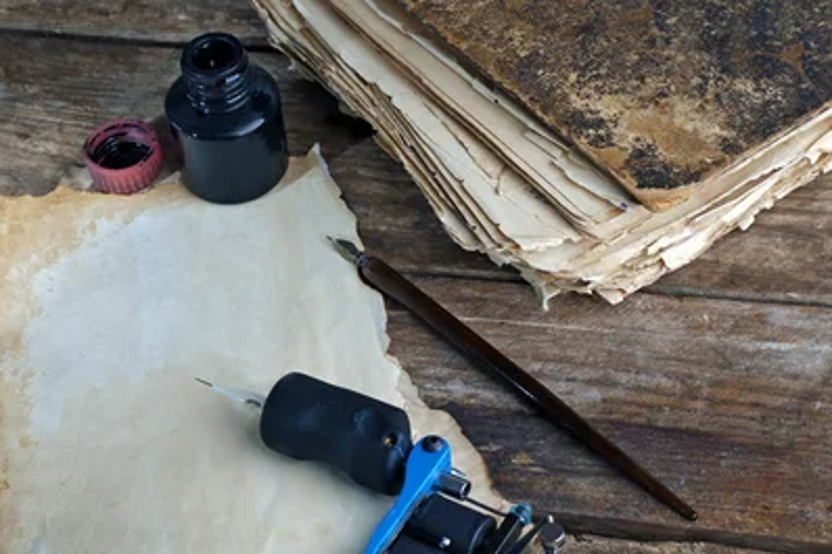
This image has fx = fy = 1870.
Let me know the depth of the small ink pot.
Approx. 68.2 cm.
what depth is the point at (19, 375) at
Approx. 66.9 cm.
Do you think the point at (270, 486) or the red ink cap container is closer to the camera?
The point at (270, 486).
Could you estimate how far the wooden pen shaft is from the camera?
Approx. 65.3 cm.
